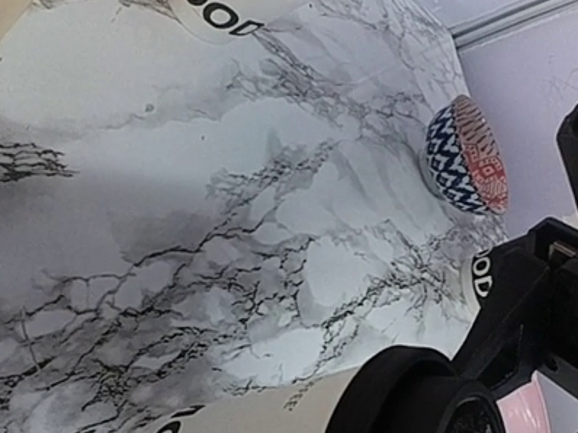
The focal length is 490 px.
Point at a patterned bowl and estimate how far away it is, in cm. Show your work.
Pixel: (465, 172)
Opposite edges: (443, 109), (478, 212)
Apparent span = √((478 − 443)² + (212 − 109)²) = 109 px
True span ≈ 9.4 cm
Distance from the camera = focal length × true span / apparent span = 490 × 9.4 / 109 = 42.3 cm
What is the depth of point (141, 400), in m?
0.175
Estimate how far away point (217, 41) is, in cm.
25.6
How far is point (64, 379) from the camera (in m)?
0.150
